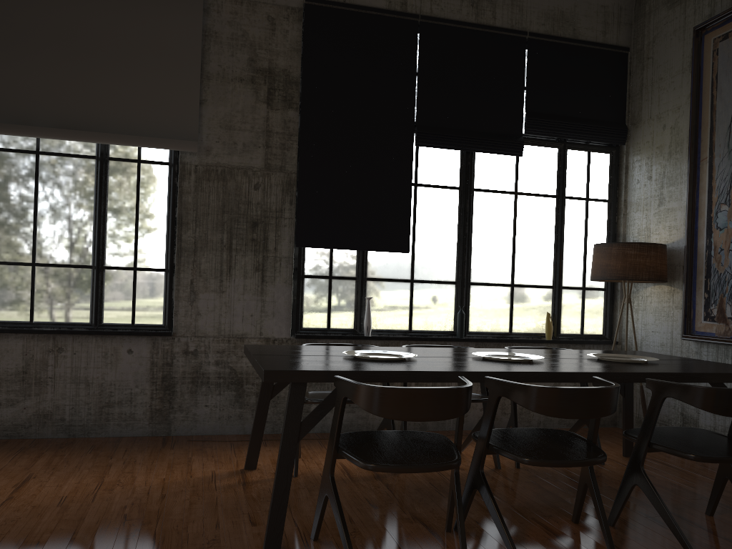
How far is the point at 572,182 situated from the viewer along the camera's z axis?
7297 mm

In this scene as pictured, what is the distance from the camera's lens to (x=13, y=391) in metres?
5.76

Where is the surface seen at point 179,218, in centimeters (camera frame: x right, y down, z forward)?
(-180, -74, 610)

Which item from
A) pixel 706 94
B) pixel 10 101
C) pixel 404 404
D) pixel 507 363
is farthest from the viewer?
pixel 706 94

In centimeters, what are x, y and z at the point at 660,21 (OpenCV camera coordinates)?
(321, -298, 691)

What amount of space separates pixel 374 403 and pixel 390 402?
81 millimetres

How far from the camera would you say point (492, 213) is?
7043mm

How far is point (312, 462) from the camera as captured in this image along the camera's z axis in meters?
5.37

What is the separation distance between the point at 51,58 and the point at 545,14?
5120 millimetres

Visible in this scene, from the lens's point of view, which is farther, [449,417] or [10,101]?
[10,101]

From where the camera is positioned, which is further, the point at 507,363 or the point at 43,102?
the point at 43,102

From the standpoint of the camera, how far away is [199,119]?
6138mm

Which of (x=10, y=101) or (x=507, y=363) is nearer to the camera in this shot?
(x=507, y=363)

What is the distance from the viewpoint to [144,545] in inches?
139

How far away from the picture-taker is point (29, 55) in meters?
5.72

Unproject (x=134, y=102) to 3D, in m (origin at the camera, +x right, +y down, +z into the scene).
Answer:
(-2.18, -1.81, 5.95)

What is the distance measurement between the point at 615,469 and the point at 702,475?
705mm

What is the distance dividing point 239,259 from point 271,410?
1547 millimetres

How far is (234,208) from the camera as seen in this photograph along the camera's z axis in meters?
6.23

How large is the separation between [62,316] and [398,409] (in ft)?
13.5

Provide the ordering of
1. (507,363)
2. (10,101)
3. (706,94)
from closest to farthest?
(507,363), (10,101), (706,94)

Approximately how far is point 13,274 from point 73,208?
81cm

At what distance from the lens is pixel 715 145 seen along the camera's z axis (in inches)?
238
